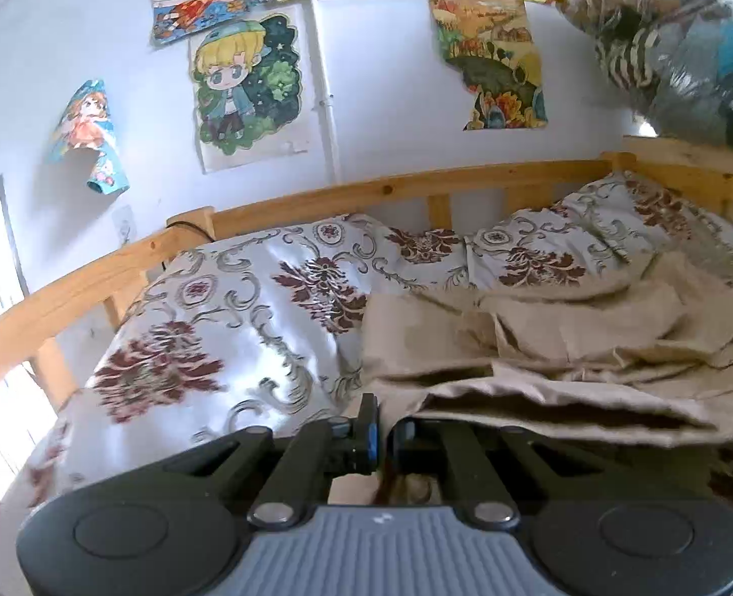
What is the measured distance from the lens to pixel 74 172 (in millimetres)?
720

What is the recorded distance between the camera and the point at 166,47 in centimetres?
65.8

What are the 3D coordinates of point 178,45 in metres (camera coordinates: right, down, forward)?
(-0.456, -0.605, 0.662)

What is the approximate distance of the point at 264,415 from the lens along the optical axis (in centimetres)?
33.4

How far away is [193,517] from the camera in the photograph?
0.175ft

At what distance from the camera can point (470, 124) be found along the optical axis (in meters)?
0.79

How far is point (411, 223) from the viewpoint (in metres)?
0.80

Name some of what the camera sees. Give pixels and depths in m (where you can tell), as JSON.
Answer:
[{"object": "floral bedspread", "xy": [239, 327], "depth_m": 0.455}, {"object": "large beige garment", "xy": [573, 362]}, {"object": "wooden bed rail", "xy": [380, 190], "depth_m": 0.766}]

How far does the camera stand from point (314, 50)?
0.71 metres

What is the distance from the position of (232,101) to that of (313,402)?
699 mm

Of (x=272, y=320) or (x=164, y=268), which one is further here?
(x=164, y=268)

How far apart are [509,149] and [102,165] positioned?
90.8 cm

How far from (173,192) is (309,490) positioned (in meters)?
0.89

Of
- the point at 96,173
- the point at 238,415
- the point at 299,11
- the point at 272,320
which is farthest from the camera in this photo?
the point at 299,11

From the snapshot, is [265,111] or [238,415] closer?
[238,415]

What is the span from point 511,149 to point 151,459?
915 millimetres

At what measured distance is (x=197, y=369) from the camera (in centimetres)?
35.8

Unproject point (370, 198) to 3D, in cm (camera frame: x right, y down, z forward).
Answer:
(0.7, -20.8, 76.8)
